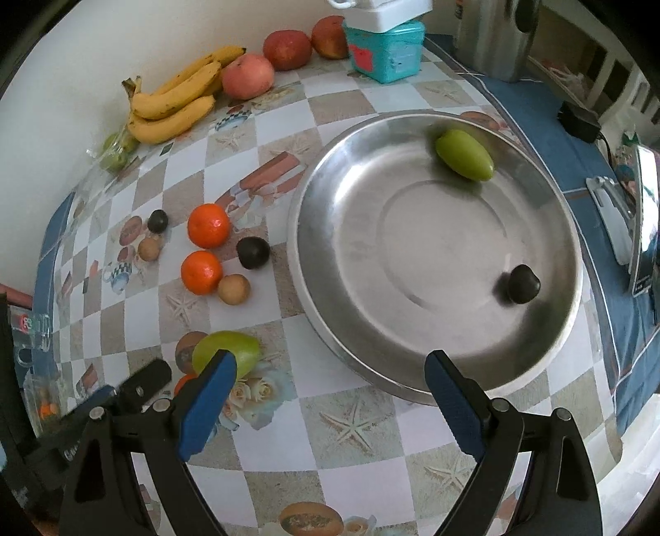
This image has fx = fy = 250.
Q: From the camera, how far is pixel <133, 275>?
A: Around 23 cm.
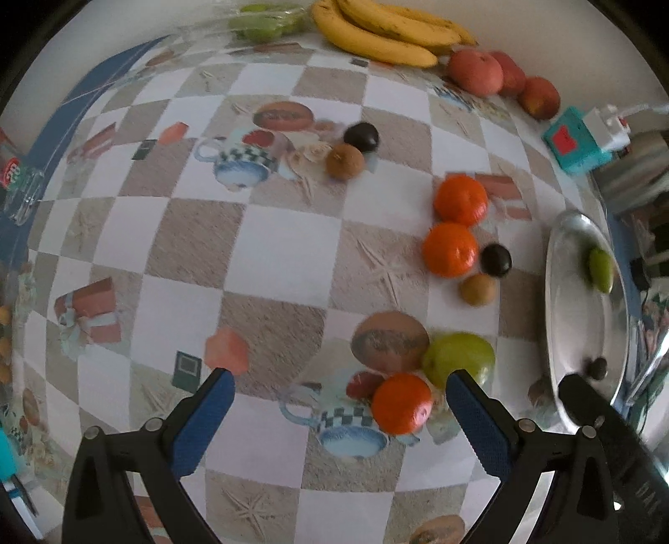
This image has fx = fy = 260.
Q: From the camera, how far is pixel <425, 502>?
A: Around 14 cm.
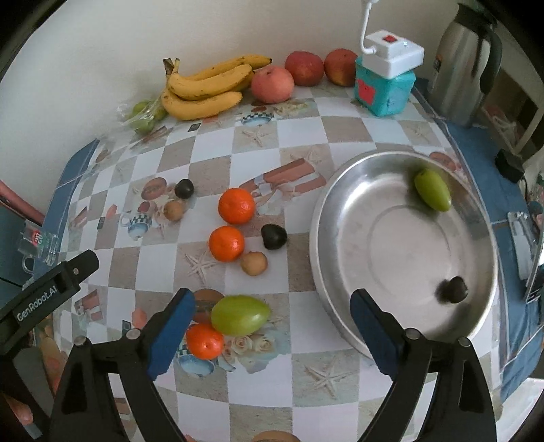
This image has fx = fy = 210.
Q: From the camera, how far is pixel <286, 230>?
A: Around 22 cm.
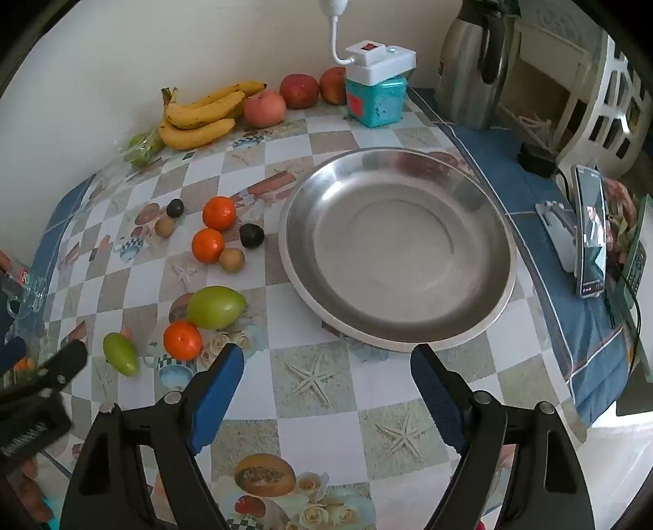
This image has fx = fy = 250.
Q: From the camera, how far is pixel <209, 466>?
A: Around 16 cm.
